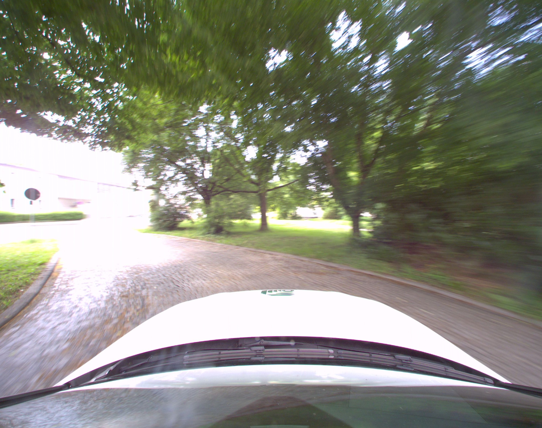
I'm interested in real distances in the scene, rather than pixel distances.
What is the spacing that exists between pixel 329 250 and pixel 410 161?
3762 millimetres

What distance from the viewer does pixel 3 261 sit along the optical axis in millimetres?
6315

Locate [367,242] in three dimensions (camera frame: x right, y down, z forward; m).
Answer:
(2.99, 0.93, 6.51)

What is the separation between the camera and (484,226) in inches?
150

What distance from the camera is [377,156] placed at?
5.93 meters

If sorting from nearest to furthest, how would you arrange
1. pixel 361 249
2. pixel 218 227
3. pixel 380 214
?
pixel 380 214 < pixel 361 249 < pixel 218 227

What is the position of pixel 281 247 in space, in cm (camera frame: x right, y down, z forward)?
(27, 138, 826)

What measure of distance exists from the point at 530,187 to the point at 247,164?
6.86 meters

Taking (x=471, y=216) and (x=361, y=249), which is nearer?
(x=471, y=216)

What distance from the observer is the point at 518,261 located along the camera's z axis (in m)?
3.41

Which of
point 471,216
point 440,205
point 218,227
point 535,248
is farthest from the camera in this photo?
point 218,227

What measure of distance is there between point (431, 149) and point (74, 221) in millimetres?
43537

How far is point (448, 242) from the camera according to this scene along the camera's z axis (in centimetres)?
417

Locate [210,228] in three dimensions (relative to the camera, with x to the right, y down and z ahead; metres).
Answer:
(-3.98, 0.98, 12.57)

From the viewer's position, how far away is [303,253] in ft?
22.4

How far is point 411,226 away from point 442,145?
262 centimetres

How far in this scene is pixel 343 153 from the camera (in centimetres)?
438

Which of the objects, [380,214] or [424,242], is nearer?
[424,242]

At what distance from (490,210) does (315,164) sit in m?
5.12

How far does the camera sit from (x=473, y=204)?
3.99 m

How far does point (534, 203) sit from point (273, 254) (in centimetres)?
610

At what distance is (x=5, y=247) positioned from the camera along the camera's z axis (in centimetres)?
855
